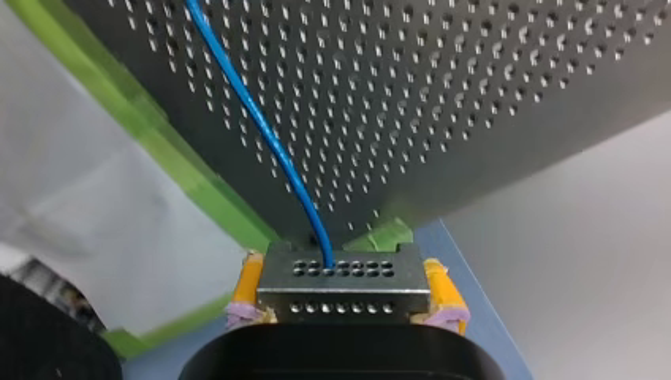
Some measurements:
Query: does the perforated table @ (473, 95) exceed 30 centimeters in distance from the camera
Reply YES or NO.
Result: YES
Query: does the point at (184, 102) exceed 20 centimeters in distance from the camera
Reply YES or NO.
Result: YES
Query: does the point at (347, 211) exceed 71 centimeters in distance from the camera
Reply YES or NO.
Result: NO
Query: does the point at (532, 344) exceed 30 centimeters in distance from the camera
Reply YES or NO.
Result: YES
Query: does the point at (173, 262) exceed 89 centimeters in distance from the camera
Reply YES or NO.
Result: NO
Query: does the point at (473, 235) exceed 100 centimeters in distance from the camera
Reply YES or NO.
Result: NO
